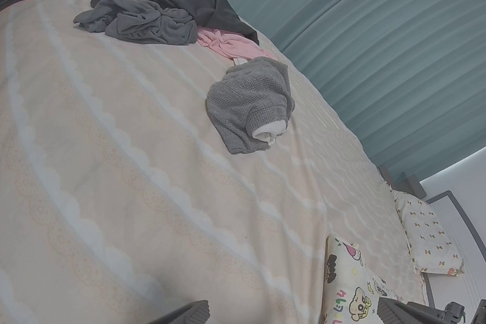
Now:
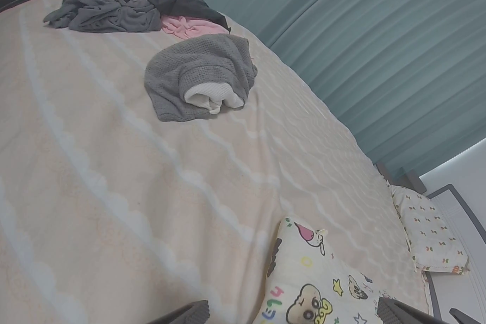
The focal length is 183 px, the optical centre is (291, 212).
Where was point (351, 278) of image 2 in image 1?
[374, 280]
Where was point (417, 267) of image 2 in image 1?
[416, 268]
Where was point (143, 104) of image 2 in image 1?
[213, 136]
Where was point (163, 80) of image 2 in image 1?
[230, 115]
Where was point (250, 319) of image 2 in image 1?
[321, 313]
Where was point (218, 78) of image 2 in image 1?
[279, 117]
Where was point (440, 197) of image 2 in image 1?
[439, 203]
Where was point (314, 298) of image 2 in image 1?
[362, 296]
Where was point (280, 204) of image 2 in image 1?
[328, 226]
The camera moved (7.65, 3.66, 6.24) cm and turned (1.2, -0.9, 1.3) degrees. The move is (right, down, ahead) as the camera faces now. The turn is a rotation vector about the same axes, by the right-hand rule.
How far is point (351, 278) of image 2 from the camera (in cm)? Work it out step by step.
Match in image 1: (374, 280)
Lens distortion: too large to triangulate
Estimated depth ≈ 23.5 cm
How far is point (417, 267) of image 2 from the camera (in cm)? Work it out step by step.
Match in image 1: (416, 268)
Lens distortion: too large to triangulate
Estimated depth ≈ 78.0 cm
